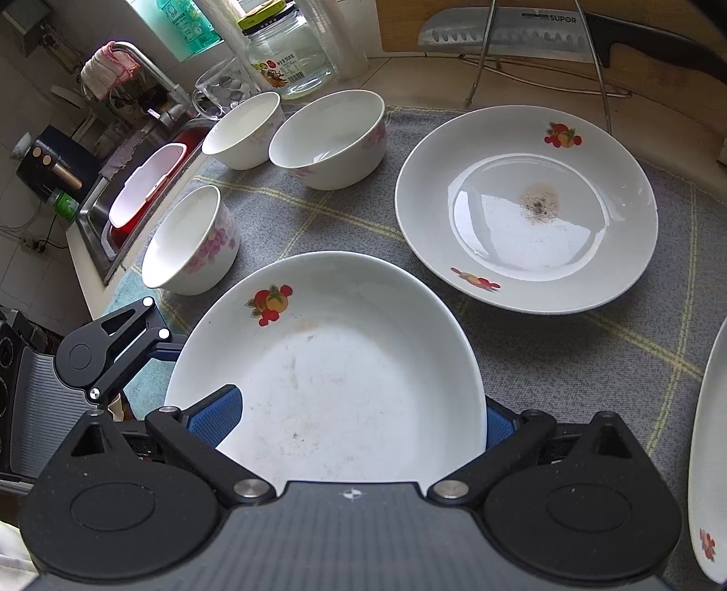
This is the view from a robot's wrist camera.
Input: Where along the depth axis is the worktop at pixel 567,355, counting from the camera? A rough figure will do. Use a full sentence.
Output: From the viewpoint of this photo, the worktop at pixel 567,355 is 16 cm away.
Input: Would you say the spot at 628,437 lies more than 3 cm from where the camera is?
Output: Yes.
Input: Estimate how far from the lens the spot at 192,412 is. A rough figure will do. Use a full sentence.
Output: Relative to the camera, the spot at 192,412 sits at a depth of 10 cm.
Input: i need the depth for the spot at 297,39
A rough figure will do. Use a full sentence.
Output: The spot at 297,39 is at a depth of 34 cm.
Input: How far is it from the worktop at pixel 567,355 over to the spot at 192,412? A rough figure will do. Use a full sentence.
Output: The worktop at pixel 567,355 and the spot at 192,412 sit about 19 cm from each other.
